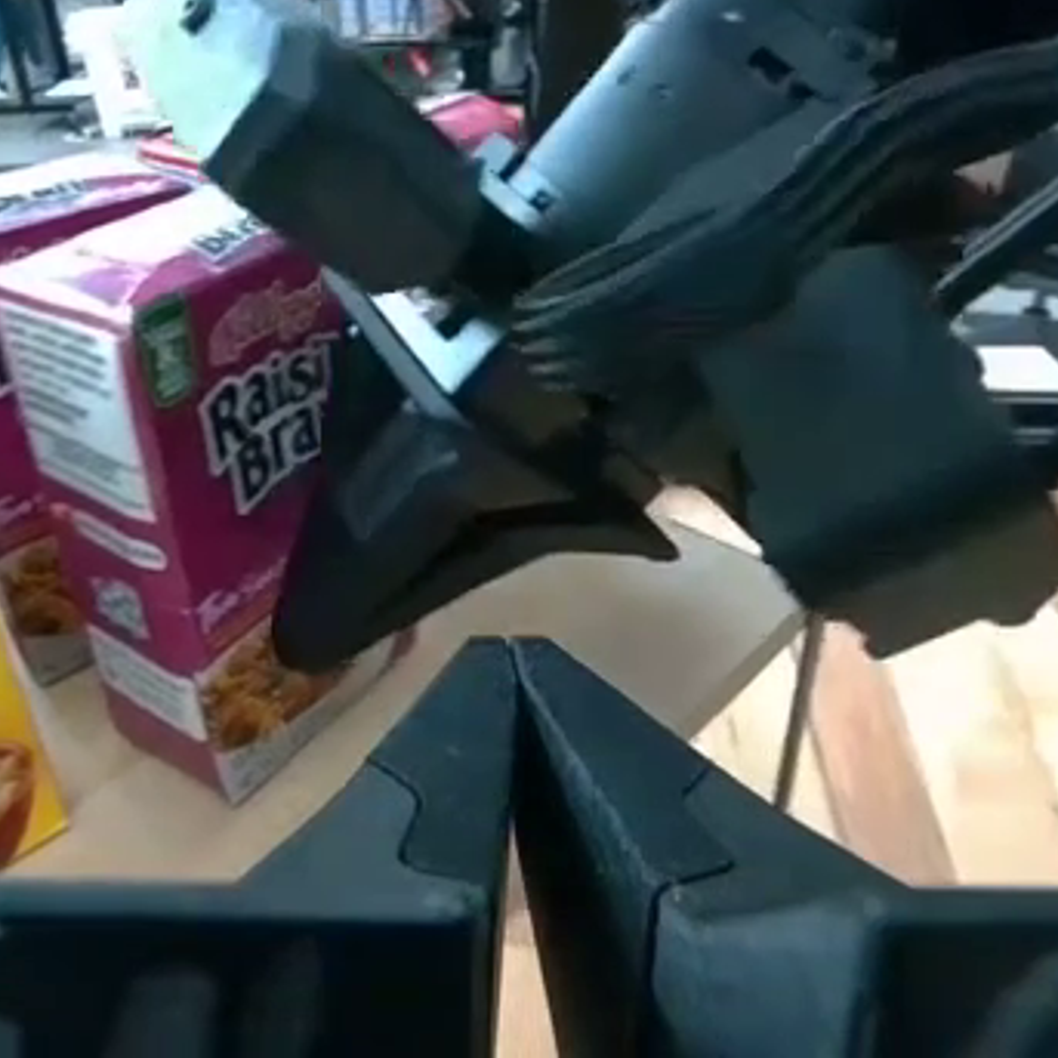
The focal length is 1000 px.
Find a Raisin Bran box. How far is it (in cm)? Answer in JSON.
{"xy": [168, 319], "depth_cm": 18.3}
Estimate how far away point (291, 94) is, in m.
0.105
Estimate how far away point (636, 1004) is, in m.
0.064
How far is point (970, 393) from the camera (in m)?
0.124
